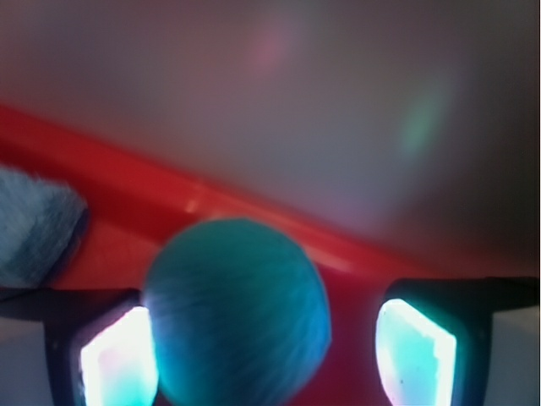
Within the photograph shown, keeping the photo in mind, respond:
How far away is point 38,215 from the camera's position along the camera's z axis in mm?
68

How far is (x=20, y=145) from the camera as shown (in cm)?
8.2

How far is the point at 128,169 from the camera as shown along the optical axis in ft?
0.286

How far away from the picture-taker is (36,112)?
0.088 meters

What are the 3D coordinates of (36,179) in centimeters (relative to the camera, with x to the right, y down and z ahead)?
(-6.1, -0.8, 7.3)

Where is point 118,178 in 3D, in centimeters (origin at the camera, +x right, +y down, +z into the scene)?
(-4.3, -0.9, 8.5)

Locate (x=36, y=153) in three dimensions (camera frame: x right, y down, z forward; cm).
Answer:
(-6.8, -1.7, 8.2)

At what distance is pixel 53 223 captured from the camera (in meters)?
0.072

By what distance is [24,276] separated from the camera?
6.8cm

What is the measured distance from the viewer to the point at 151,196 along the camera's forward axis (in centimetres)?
8.4

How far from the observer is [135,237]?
0.082 meters

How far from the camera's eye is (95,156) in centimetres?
8.6
